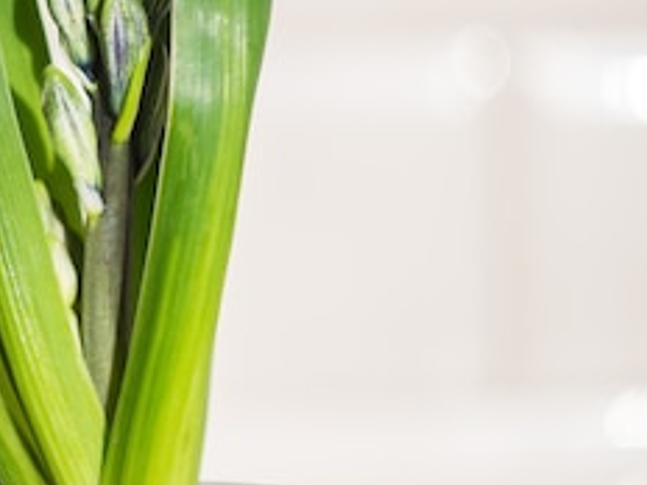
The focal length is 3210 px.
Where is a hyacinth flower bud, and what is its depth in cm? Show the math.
Location: (73, 137)
Endpoints: (54, 65), (96, 218)
Apparent size = sqrt((96 - 54)^2 + (218 - 65)^2) = 159 px
True size ≈ 2.5 cm
Distance from the camera = focal length * true size / apparent size = 3210 * 2.5 / 159 = 50.5 cm
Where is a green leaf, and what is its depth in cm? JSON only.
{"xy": [204, 115], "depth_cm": 49.9}
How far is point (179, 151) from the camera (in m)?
0.498
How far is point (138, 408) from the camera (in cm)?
50.3
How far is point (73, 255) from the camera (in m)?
0.535
